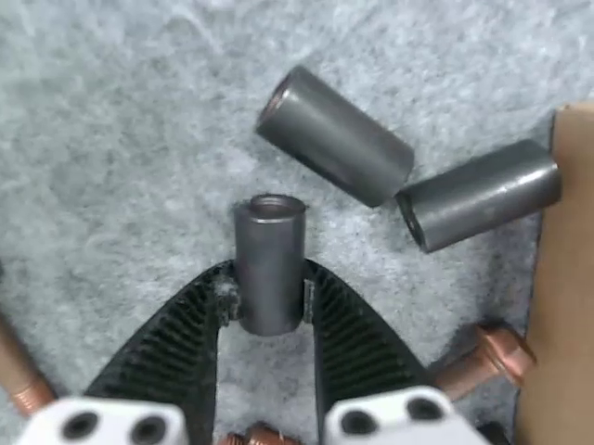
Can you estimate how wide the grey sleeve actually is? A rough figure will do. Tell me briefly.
Around 2 centimeters across.
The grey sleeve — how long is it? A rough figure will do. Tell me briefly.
Probably 4 centimeters.
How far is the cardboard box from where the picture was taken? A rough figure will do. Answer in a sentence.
The depth is 13 centimeters.
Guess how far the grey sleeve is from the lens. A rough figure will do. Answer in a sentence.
It's 11 centimeters away.
